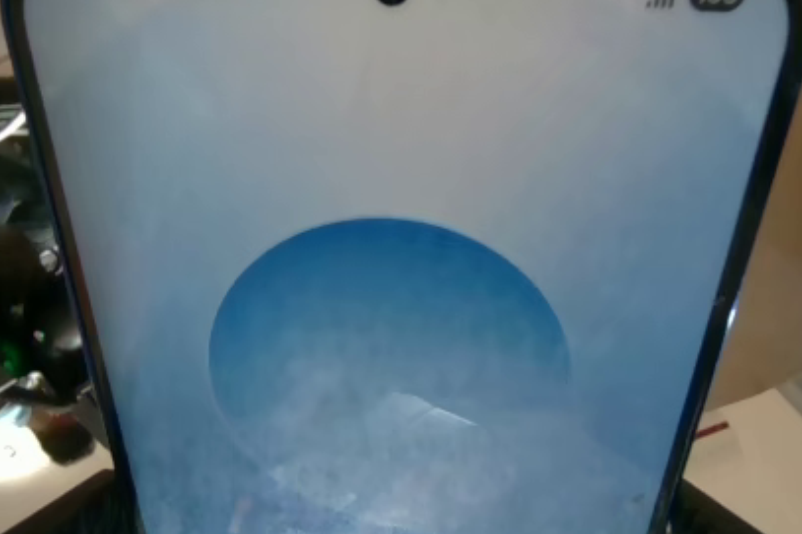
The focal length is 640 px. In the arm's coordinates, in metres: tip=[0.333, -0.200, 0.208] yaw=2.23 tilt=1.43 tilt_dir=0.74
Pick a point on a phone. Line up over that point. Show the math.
Phone: pixel (406, 138)
Where the gripper would land: (390, 507)
Offset right in the image ≈ 0.028 m
Offset up in the image ≈ 0.010 m
Image right, in the arm's axes = (cos(yaw), sin(yaw)) = (cos(2.23), sin(2.23)) = (-0.612, 0.790)
Image up, in the arm's axes = (-sin(yaw), cos(yaw)) = (-0.790, -0.612)
Move = offset right × image right + offset up × image up = 0.028 × (-0.612, 0.790) + 0.010 × (-0.790, -0.612) = (-0.025, 0.016) m
Goal = tip + move = (0.333, -0.200) + (-0.025, 0.016) = (0.308, -0.184) m
Distance to move = √((-0.025)² + 0.016²) = 0.030 m
Lined up before the move (within 0.02 m)? 0.030 ≥ 0.02, so no
